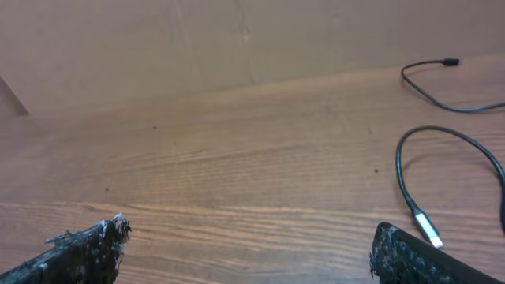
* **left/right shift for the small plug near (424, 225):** 15.5 centimeters right.
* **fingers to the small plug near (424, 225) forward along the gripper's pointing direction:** 10.4 centimeters.
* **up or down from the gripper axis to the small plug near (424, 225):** Down.
